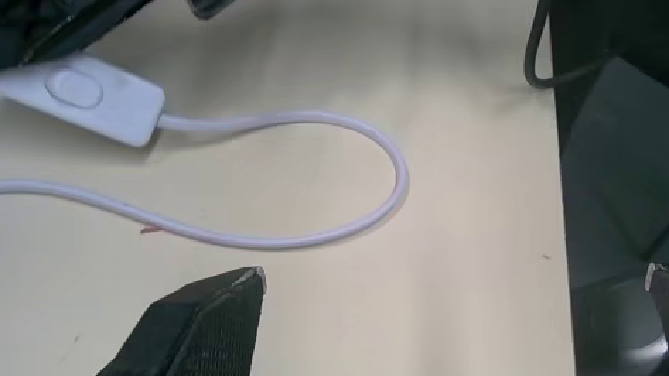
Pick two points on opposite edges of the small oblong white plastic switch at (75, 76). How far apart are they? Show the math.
Actual span ≈ 2.6 cm
Edges: (59, 117), (85, 54)
Apparent span = √((85 - 59)² + (117 - 54)²) = 68 px
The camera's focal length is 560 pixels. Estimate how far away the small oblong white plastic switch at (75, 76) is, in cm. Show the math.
Depth = focal length · actual span / apparent span = 560 · 2.6 / 68 = 21.4 cm
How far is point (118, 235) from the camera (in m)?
0.198
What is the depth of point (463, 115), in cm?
28.2
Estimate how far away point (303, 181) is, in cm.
23.3
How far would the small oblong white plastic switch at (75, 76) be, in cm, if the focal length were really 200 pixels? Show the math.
Depth = focal length · actual span / apparent span = 200 · 2.6 / 68 = 7.6 cm
